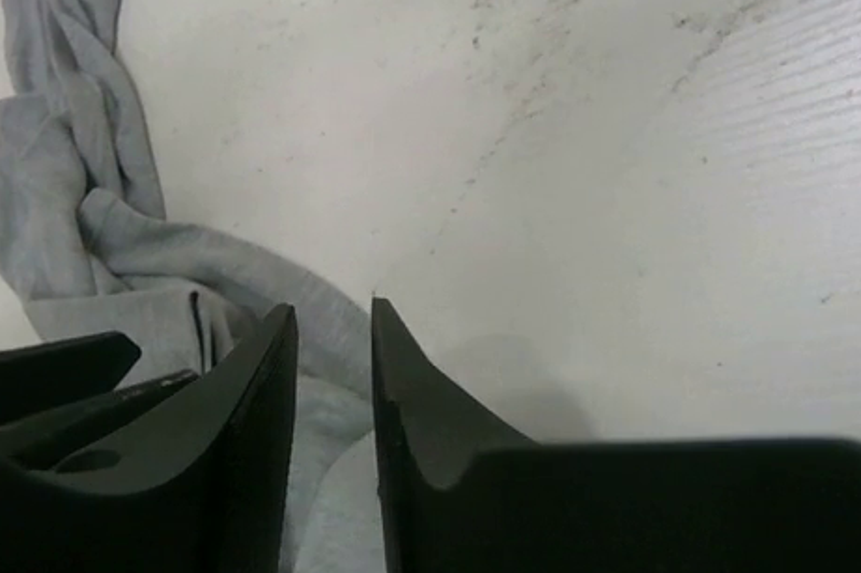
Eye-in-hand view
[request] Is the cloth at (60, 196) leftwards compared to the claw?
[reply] yes
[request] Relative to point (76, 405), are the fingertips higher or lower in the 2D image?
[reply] higher
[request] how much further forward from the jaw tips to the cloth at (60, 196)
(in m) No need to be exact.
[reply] 0.15
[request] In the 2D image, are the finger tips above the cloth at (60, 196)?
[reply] no
